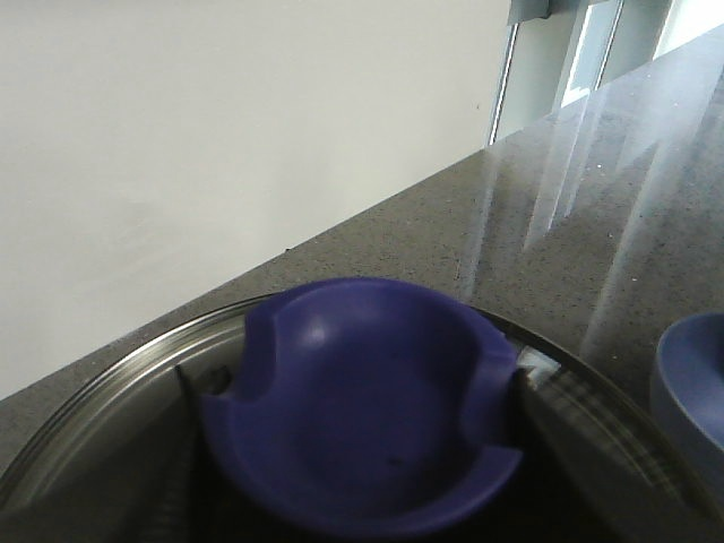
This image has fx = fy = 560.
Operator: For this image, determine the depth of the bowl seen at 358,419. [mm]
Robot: 109
